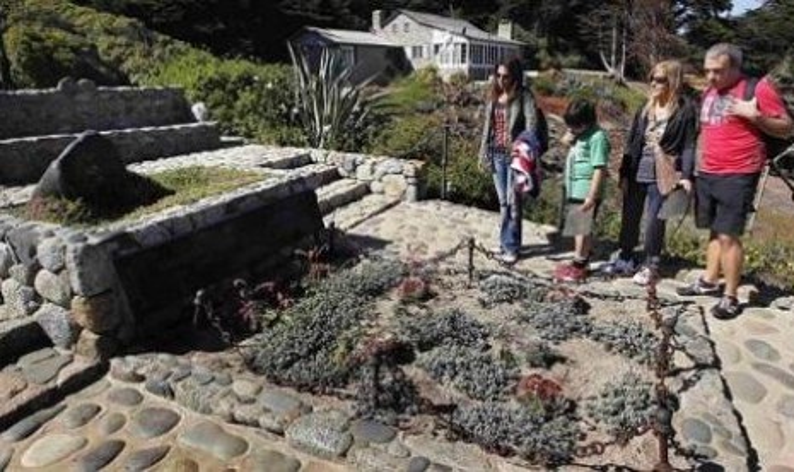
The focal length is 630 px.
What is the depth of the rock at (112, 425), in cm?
351.6
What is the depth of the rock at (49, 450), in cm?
331.1
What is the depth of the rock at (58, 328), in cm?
410.5
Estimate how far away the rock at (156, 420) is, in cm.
351.2
